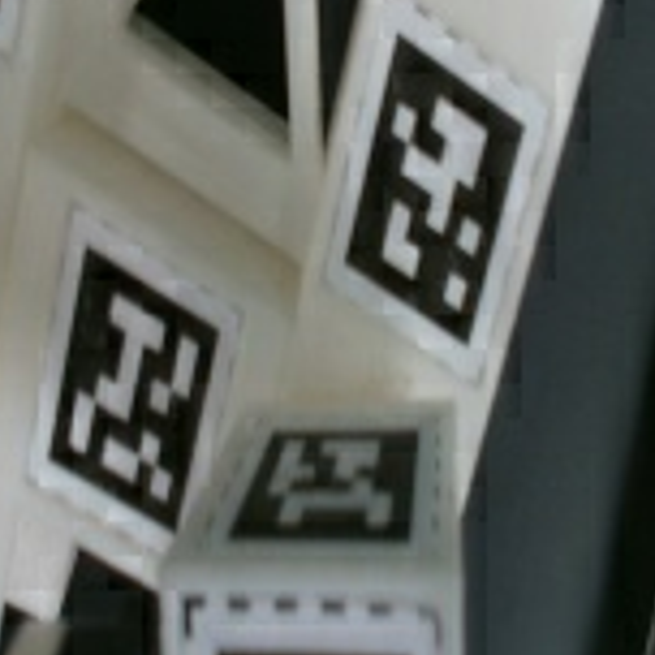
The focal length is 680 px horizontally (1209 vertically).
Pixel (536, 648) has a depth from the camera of 22.2 cm.
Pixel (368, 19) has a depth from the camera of 9.2 cm.
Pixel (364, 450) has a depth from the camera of 8.5 cm.
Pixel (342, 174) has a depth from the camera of 9.6 cm.
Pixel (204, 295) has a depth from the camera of 9.9 cm.
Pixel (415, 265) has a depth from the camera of 9.7 cm.
